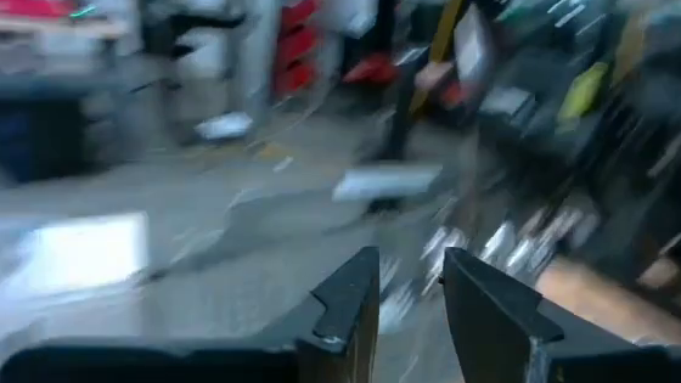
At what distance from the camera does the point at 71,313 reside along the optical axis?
1.230m

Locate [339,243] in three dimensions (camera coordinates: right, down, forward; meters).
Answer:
(-0.001, 0.291, 2.188)

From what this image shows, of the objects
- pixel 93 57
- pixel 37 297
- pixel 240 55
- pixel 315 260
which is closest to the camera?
pixel 37 297

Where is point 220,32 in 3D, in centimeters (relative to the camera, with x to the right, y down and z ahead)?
(-90.4, -120.6, 304.6)

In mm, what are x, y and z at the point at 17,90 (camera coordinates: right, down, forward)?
(-1732, -542, 2210)

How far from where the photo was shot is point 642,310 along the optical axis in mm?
536

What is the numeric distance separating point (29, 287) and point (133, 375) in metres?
1.472

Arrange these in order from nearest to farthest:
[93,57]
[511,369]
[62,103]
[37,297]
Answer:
[511,369], [37,297], [62,103], [93,57]

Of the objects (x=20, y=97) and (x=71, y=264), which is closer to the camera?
(x=71, y=264)

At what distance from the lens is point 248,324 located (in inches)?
62.33

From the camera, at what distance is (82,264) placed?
1303 millimetres

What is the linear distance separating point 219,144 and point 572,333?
3.367 m

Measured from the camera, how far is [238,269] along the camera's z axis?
74.40 inches

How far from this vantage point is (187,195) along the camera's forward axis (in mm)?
2473

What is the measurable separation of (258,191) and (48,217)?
111.5 centimetres

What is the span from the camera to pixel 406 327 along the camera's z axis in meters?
0.290

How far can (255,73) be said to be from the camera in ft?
12.982

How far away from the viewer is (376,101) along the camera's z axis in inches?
177.56

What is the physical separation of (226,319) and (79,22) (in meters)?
2.068

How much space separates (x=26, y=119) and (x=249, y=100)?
2.046 metres

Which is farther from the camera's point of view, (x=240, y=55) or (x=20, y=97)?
(x=240, y=55)

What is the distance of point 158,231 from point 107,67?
136.1 centimetres

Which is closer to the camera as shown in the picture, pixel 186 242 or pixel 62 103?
pixel 186 242
